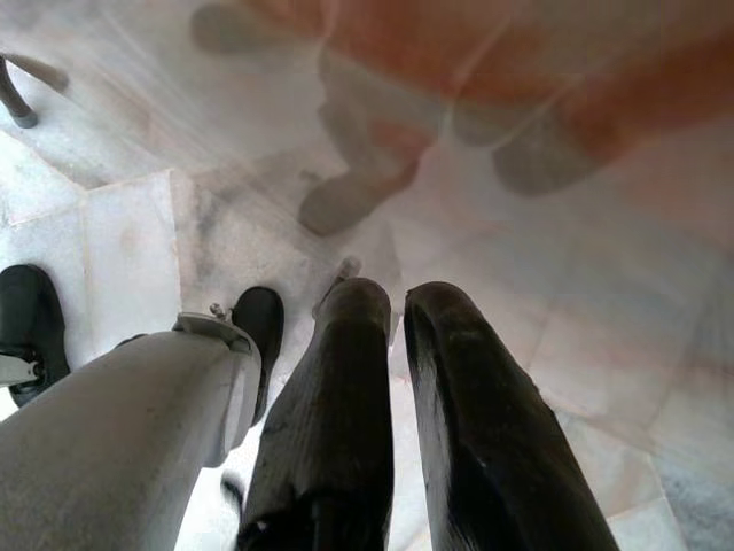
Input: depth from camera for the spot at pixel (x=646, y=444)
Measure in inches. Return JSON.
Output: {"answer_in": 29.0}
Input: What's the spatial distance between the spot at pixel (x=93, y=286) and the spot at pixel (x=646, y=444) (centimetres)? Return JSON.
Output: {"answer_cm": 88.0}
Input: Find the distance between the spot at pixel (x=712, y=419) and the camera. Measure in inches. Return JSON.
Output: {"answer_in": 29.5}
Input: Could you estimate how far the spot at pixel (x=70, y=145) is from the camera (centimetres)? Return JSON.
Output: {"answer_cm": 63.6}
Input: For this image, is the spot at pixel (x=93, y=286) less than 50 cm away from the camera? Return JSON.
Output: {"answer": false}
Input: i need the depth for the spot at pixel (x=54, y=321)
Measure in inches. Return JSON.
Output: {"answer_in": 24.7}
